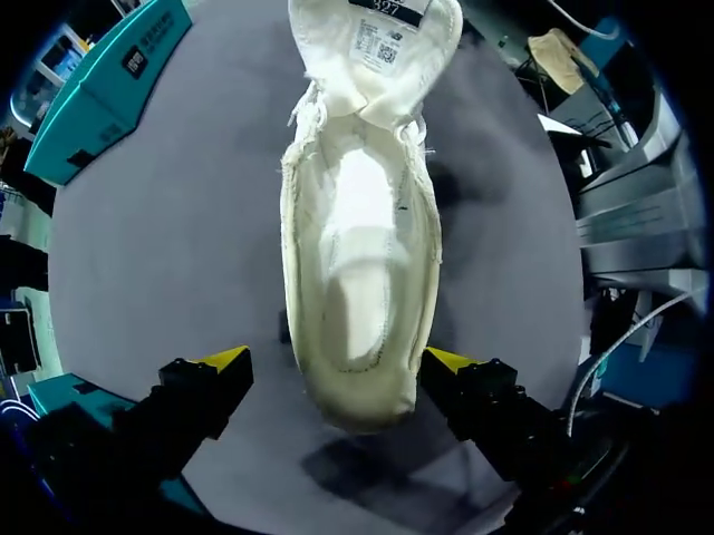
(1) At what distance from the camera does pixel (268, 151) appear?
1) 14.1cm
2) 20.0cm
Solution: 2
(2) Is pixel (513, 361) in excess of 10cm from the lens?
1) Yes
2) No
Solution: 1
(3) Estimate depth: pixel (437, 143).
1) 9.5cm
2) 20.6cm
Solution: 2
